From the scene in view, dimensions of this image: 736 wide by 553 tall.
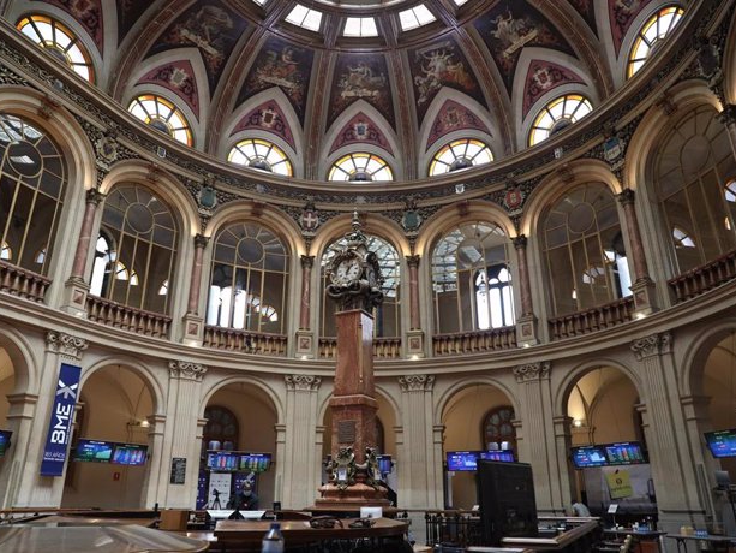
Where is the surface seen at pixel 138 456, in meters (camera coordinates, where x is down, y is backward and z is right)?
(5.00, -15.76, -6.39)

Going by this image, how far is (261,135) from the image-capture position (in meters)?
21.5

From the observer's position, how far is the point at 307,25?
20.5 m

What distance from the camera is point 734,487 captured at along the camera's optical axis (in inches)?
483

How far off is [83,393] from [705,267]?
60.5 ft

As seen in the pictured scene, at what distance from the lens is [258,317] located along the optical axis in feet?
64.4

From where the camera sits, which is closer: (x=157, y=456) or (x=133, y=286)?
(x=157, y=456)

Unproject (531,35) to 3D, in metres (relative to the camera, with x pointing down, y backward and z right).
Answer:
(-8.13, -19.27, 5.51)

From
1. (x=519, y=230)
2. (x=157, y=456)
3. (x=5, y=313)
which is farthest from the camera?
(x=519, y=230)

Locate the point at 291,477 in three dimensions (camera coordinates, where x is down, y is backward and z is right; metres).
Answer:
(6.12, -17.27, -2.34)

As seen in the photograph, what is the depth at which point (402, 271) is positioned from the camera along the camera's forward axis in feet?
66.0

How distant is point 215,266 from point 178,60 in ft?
23.4

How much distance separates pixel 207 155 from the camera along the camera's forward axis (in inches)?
747

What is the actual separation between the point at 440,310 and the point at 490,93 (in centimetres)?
807

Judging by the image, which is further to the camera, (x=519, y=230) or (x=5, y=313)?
(x=519, y=230)

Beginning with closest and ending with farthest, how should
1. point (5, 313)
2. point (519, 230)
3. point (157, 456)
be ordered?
1. point (5, 313)
2. point (157, 456)
3. point (519, 230)

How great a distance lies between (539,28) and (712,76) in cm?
725

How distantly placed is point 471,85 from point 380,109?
3594 millimetres

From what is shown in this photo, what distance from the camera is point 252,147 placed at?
21.4m

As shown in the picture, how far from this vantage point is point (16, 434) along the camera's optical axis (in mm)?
13023

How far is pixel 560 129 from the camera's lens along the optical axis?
1933 cm

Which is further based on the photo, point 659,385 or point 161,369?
point 161,369

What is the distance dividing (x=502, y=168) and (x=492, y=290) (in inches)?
164
